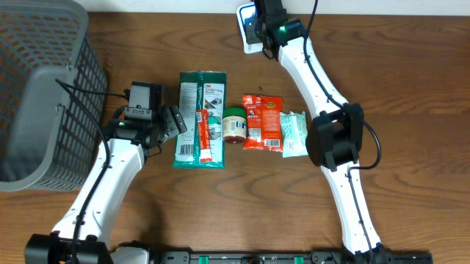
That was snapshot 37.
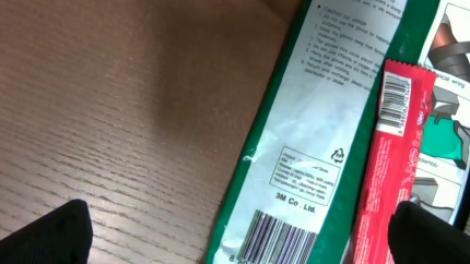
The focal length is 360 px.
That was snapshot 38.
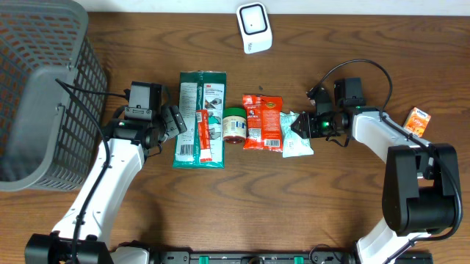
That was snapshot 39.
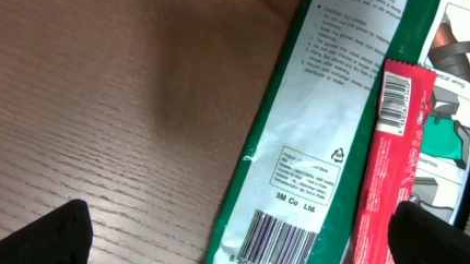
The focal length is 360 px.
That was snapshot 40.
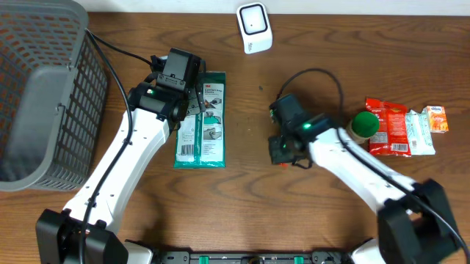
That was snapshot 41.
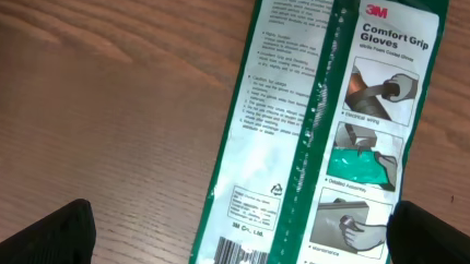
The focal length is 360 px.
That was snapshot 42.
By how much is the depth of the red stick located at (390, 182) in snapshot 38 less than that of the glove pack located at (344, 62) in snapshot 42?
6.1 cm.
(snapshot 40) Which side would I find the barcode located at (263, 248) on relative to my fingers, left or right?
Right.
